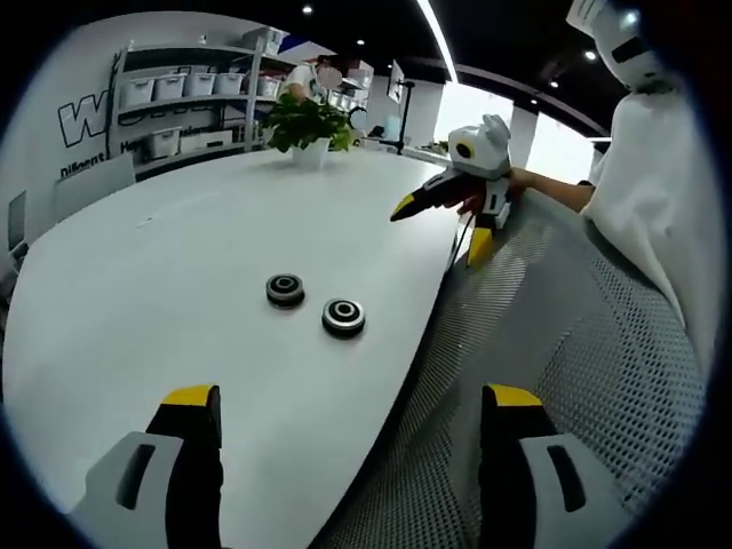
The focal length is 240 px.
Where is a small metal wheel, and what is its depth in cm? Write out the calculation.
Position in the image: (344, 317)
Opposite edges: (323, 315), (364, 322)
Size in pixels = √((364 − 323)² + (322 − 315)²) = 42 px
Physical size ≈ 4.0 cm
Distance = focal length × physical size ÷ size in pixels = 240 × 4.0 ÷ 42 = 22.9 cm
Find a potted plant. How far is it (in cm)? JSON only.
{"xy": [309, 126], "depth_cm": 74.0}
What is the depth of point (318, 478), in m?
0.124
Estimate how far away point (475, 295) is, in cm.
27.7
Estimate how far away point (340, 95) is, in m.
3.108
